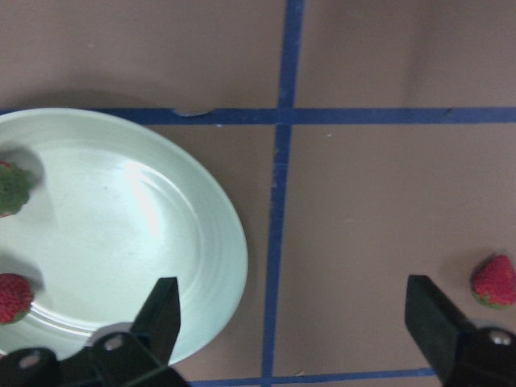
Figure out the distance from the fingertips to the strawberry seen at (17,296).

From the fingertips, the distance to the strawberry seen at (17,296) comes to 0.186 m.

